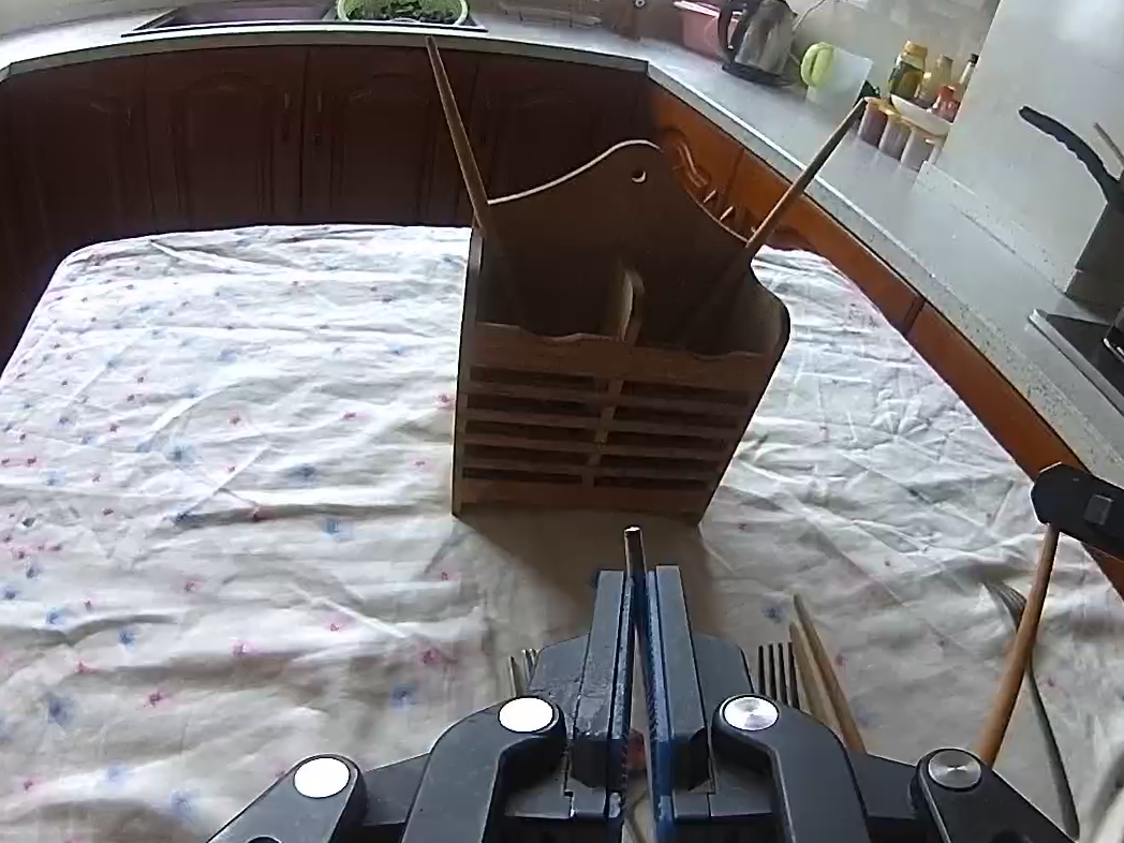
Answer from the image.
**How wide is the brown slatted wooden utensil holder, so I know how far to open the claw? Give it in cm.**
14.7 cm

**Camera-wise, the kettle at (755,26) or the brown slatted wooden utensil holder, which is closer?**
the brown slatted wooden utensil holder

